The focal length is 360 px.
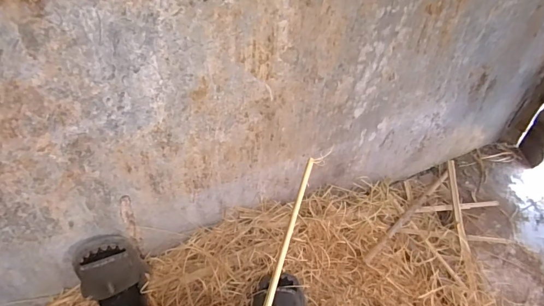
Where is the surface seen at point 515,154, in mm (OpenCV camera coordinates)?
(1011, 8, 1490)

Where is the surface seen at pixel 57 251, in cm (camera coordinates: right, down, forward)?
(-46.0, 21.1, 77.0)

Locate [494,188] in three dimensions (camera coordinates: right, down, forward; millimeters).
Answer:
(850, 135, 1373)

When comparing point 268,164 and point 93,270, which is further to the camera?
point 268,164

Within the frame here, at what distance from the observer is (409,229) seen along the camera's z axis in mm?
1084

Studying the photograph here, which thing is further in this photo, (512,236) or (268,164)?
(512,236)

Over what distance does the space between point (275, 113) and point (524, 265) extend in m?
0.96

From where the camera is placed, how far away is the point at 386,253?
0.99m

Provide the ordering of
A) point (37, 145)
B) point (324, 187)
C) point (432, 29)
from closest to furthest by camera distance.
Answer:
point (37, 145) → point (432, 29) → point (324, 187)

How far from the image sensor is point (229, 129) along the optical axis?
78.8 centimetres

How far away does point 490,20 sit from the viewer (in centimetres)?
100.2

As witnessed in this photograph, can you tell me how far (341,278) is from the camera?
37.89 inches

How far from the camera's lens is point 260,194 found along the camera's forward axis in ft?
3.24

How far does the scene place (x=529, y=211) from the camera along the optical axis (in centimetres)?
129.8

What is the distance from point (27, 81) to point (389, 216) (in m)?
0.97

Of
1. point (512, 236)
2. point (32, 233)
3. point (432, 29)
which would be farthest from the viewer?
point (512, 236)

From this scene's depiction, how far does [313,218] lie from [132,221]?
46.5cm

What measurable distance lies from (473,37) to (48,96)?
41.41 inches

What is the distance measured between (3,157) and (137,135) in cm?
21.4

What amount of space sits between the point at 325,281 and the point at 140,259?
1.579 ft

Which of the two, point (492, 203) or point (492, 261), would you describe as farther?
point (492, 203)

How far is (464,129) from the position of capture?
136.0 cm

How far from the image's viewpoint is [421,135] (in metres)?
1.24
